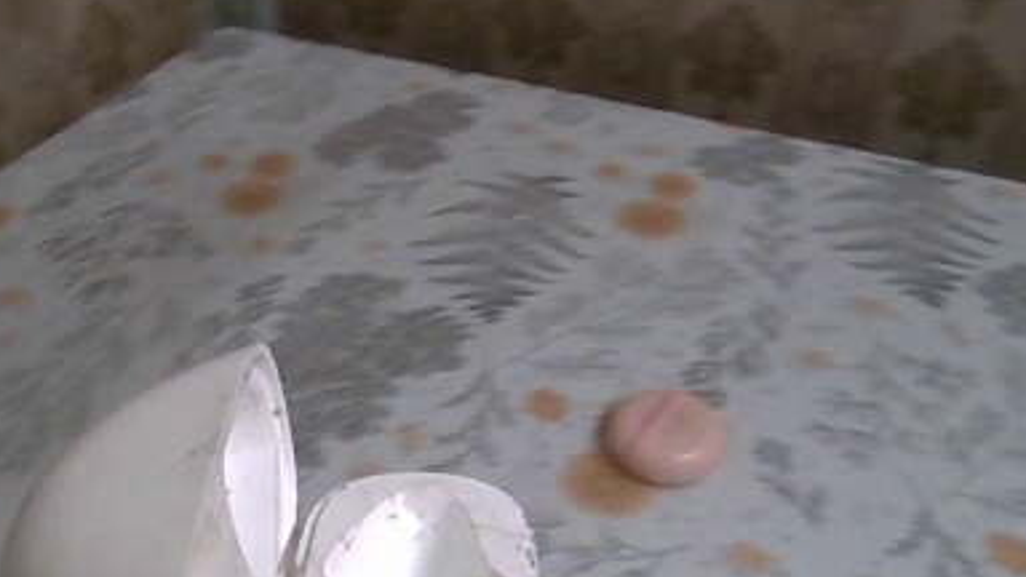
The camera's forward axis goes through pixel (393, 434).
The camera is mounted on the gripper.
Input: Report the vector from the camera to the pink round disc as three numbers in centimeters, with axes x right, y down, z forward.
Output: (11.7, 0.0, 44.7)
